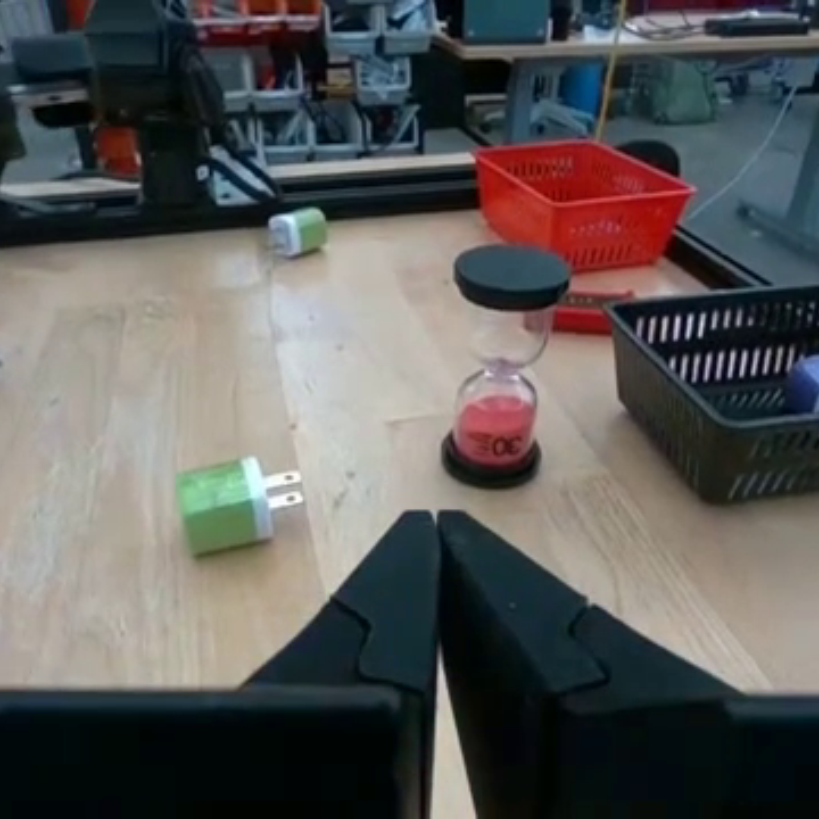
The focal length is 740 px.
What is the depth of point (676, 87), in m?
3.41
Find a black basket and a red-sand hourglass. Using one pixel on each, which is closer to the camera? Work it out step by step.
Black basket: at (708, 349), depth ≈ 38.1 cm
Red-sand hourglass: at (510, 276), depth ≈ 28.6 cm
Comparison: 28.6 < 38.1
Closer to the camera: red-sand hourglass
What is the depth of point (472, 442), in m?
0.33
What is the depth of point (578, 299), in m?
0.48
